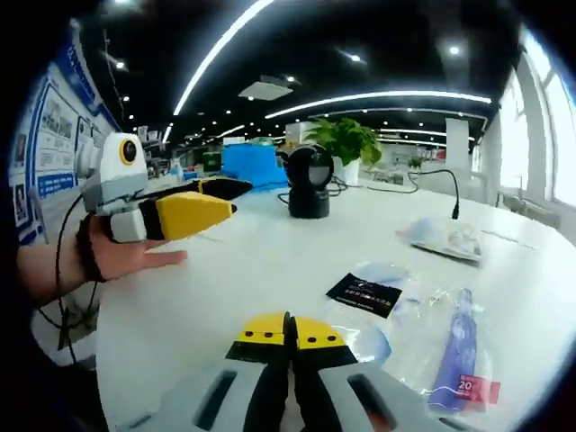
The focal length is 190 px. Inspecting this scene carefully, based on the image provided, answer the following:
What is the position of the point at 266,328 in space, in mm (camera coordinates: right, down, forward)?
(-16, 53, 85)

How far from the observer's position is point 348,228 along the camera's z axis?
30.6cm

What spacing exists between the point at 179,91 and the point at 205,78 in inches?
29.85

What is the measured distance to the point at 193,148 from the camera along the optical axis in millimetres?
5222

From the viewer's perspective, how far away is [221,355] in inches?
3.66

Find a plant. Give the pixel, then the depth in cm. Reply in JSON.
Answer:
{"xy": [346, 142], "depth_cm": 73.1}

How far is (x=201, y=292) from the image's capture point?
0.152 meters

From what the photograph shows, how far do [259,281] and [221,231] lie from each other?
6.12 inches

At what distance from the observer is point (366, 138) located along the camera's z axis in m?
0.702

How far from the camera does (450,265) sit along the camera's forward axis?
176 mm

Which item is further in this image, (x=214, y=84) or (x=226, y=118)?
(x=226, y=118)

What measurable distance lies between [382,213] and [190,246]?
0.373 metres

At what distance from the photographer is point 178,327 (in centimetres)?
10.9

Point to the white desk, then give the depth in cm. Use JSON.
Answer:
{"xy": [225, 279], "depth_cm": 17.5}

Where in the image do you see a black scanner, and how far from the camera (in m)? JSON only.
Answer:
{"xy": [309, 183], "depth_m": 0.333}

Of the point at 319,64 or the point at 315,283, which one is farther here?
the point at 319,64

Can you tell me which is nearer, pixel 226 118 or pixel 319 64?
pixel 319 64

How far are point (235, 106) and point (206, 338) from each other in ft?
18.882

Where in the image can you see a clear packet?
[373, 310]

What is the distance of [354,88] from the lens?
335.7cm

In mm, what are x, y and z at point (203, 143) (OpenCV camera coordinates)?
(-3133, -2587, 5329)
